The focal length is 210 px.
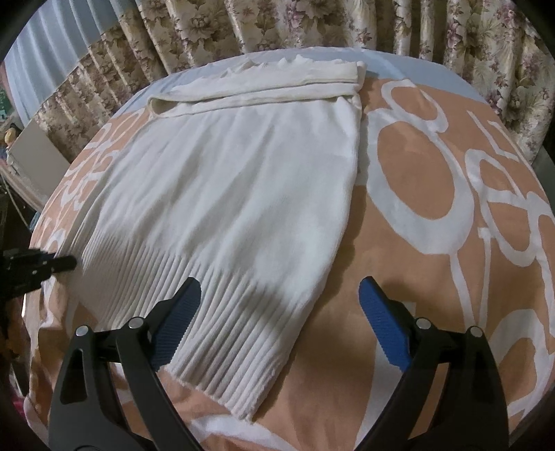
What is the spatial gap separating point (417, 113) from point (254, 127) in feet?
0.715

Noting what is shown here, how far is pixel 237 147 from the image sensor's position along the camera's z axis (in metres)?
0.217

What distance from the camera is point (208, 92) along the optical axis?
0.315 m

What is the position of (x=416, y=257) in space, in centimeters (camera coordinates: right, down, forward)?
(9.7, 2.5, 12.6)

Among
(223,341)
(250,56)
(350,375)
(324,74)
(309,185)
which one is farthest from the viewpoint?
(250,56)

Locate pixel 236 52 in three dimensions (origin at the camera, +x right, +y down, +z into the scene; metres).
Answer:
(-0.176, -0.711, 0.681)

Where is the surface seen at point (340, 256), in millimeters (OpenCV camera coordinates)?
(42, 24, 140)

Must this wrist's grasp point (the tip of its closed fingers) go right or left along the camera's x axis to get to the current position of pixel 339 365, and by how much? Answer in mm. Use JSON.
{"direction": "right", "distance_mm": 35}

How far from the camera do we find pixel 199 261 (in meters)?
0.152

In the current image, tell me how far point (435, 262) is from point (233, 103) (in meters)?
0.312

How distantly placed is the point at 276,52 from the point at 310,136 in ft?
1.440

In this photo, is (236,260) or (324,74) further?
(324,74)

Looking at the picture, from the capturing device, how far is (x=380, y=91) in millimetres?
258

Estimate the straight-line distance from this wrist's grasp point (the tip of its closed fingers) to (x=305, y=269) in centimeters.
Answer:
1.9

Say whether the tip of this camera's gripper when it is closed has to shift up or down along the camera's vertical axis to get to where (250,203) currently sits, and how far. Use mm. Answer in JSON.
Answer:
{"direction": "up", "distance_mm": 51}

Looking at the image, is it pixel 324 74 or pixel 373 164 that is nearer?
pixel 373 164

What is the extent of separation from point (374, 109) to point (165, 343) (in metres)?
0.305

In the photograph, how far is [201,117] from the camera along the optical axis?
28.5 cm

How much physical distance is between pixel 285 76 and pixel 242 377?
39.1 centimetres

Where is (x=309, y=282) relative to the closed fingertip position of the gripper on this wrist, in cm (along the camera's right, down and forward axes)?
(1.9, 0.2, 0.1)

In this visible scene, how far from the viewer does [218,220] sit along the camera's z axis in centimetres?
17.0

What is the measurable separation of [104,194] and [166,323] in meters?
0.279

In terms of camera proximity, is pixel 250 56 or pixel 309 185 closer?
pixel 309 185

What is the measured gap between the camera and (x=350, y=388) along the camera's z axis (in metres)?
0.092

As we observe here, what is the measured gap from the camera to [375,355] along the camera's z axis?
10.0 cm

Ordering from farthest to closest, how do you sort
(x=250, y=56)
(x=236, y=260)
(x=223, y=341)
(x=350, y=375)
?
(x=250, y=56) > (x=236, y=260) > (x=223, y=341) > (x=350, y=375)

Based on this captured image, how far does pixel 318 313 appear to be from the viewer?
122 millimetres
